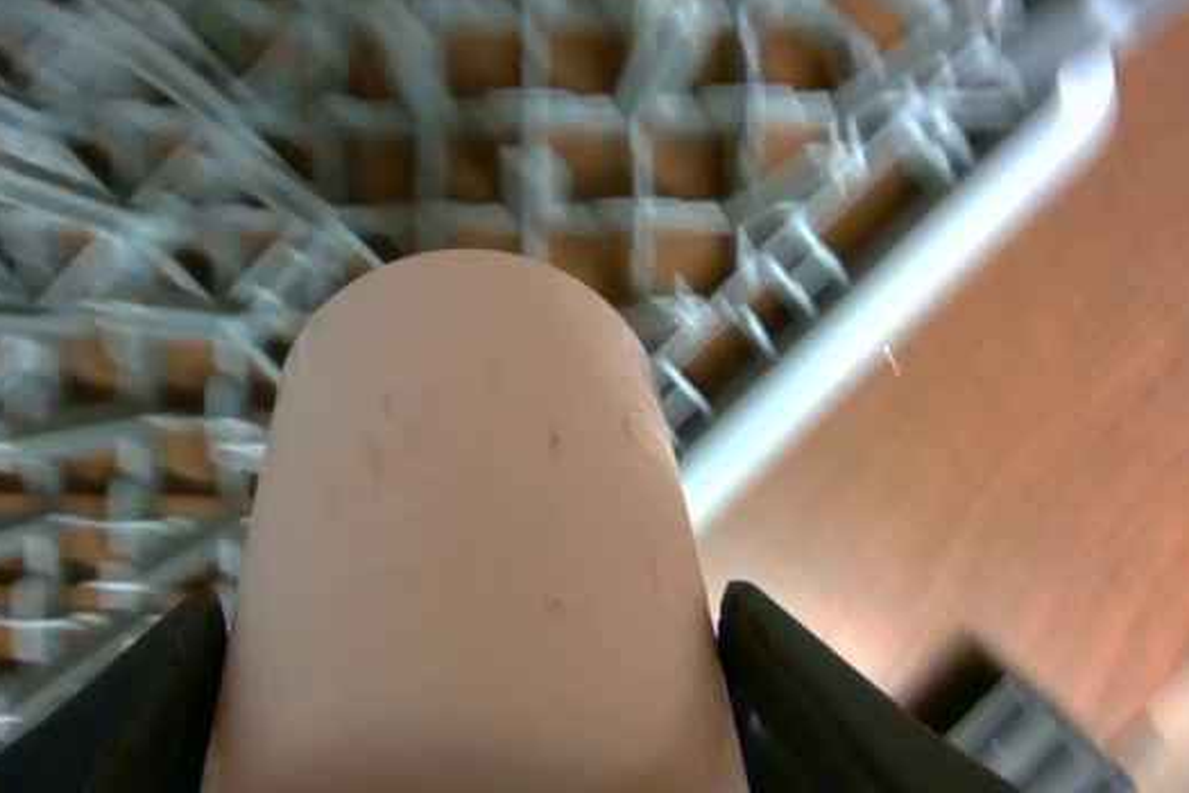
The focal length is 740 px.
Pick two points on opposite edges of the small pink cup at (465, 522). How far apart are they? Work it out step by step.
Actual size: about 5.6 cm
Endpoints: (252, 522), (689, 522)
Size in the image = 689 - 252 = 437 px
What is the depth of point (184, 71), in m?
0.26
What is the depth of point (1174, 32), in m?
0.26
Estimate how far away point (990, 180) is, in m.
0.25
